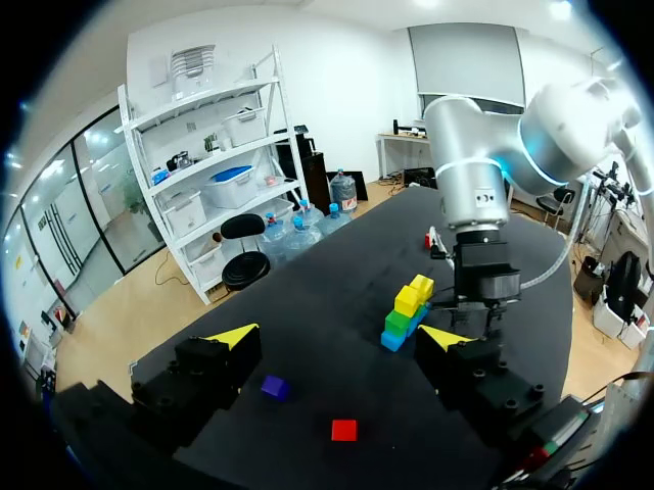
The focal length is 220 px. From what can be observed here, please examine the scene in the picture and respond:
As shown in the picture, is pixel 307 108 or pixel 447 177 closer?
pixel 447 177

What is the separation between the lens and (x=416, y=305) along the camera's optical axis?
291 millimetres

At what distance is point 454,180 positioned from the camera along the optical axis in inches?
8.74

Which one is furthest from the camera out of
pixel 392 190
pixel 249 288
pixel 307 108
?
pixel 392 190

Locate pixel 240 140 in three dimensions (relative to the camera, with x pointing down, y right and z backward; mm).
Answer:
(-745, -656, -1228)

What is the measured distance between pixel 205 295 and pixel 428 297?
163.1 cm

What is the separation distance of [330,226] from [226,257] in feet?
2.656

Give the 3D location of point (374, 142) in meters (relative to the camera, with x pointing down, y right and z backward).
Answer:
(-1.428, 0.502, -2.591)

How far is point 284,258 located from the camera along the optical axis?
1427mm

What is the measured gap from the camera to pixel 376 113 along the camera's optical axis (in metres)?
2.387

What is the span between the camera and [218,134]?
1.171m

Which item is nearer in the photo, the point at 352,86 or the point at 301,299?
the point at 301,299

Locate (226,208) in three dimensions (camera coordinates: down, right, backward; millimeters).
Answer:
(-297, -806, -1405)

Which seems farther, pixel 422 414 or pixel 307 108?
pixel 307 108

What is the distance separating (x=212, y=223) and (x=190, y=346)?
1.470 m

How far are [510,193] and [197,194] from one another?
2962 millimetres

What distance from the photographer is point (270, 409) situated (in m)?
0.248

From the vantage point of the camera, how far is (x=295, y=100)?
5.686 ft

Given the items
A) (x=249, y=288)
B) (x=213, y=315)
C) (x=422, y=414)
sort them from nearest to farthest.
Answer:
(x=422, y=414) < (x=213, y=315) < (x=249, y=288)

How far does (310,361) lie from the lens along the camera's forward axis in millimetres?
317

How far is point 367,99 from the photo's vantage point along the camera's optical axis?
2203mm

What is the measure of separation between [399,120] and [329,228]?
2326 millimetres

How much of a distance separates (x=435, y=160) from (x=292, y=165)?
1.765 m
